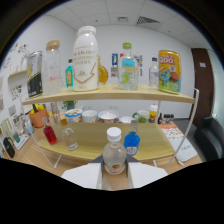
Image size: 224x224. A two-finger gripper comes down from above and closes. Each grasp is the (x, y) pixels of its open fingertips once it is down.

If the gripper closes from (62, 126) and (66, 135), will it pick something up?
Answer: Yes

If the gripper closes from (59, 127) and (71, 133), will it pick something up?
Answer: Yes

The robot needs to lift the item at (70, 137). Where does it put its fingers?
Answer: [[58, 133], [74, 127]]

